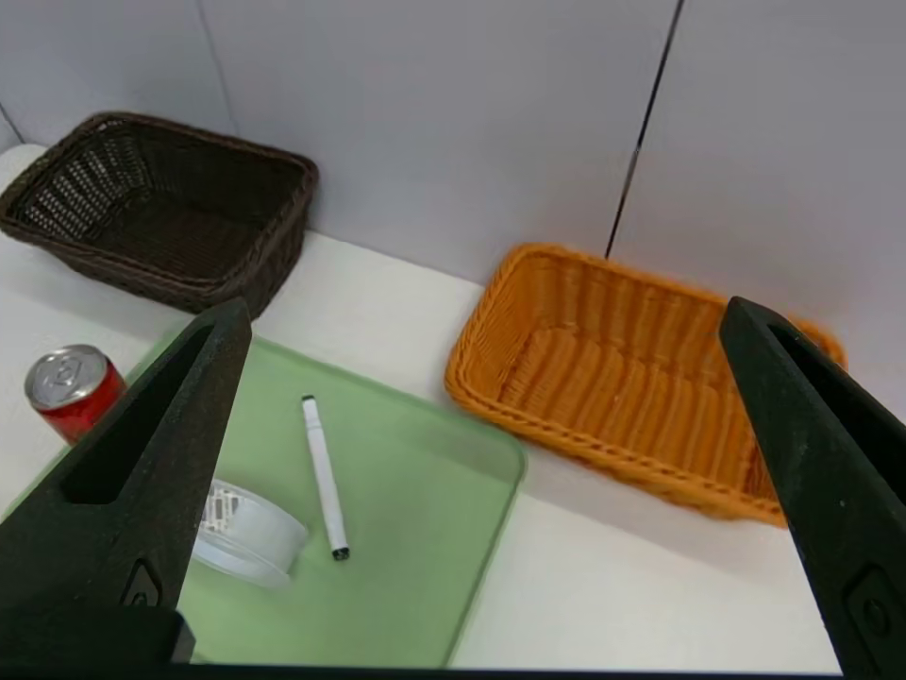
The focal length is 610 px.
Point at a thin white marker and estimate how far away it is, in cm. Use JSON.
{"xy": [327, 489], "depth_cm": 50.7}
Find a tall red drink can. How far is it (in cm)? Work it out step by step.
Location: (75, 385)
Edge pixels: (43, 416), (103, 354)
Apparent span = √((103 − 43)² + (416 − 354)²) = 86 px
Real span ≈ 5.4 cm
Distance from the camera = focal length × real span ÷ apparent span = 610 × 5.4 ÷ 86 = 38.3 cm
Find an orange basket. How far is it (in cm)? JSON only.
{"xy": [587, 365], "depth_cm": 58.6}
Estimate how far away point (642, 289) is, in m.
0.55
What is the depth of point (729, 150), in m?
0.44
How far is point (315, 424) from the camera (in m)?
0.54
